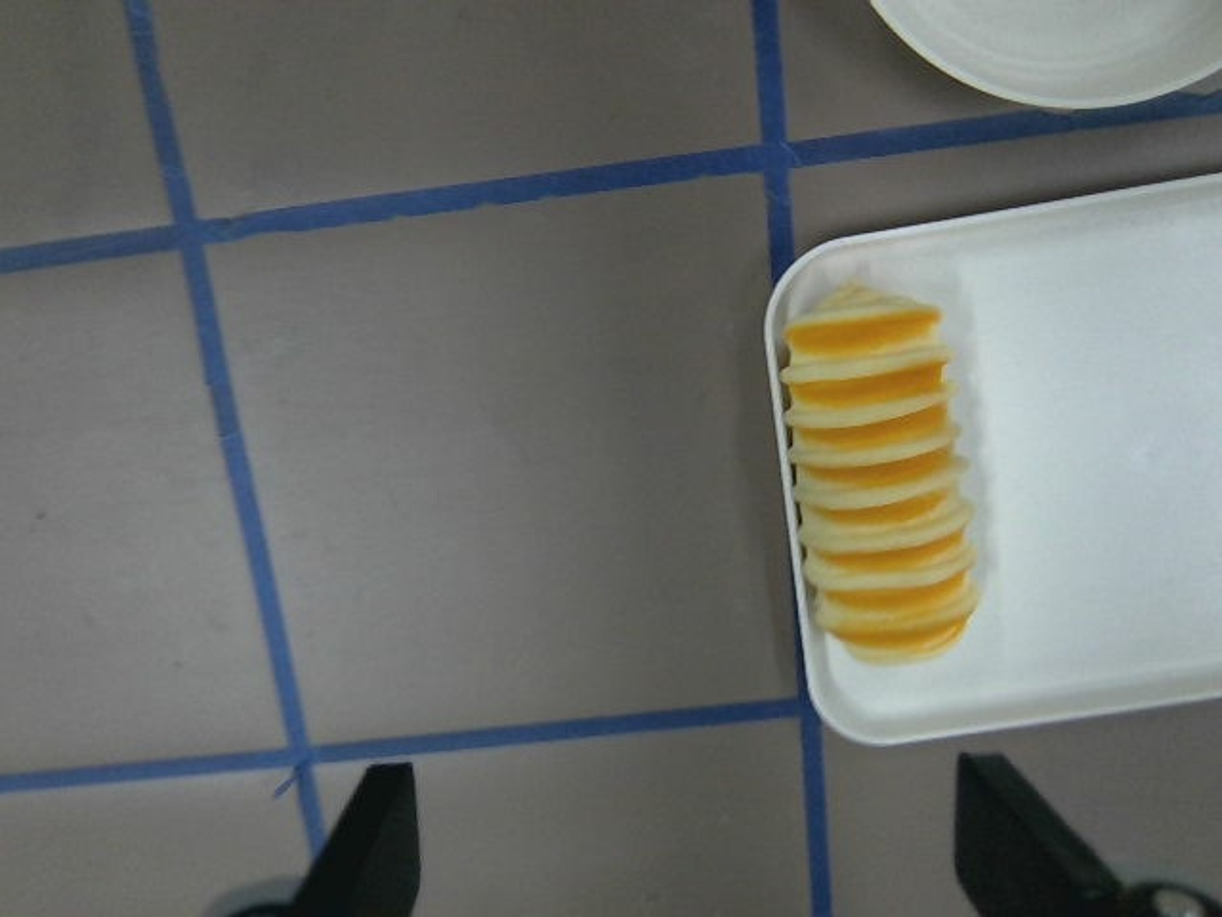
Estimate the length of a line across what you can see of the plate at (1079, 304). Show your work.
Real size ≈ 22.5 cm
Opposite edges: (986, 214), (1052, 720)
Apparent size = √((1052 − 986)² + (720 − 214)²) = 510 px
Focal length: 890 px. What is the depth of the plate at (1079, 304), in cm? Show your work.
Distance = focal length × real size / apparent size = 890 × 22.5 / 510 = 39.3 cm
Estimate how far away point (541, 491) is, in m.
0.384
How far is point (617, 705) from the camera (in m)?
0.409
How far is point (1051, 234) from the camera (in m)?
0.351
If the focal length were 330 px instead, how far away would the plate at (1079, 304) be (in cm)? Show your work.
Distance = focal length × real size / apparent size = 330 × 22.5 / 510 = 14.6 cm
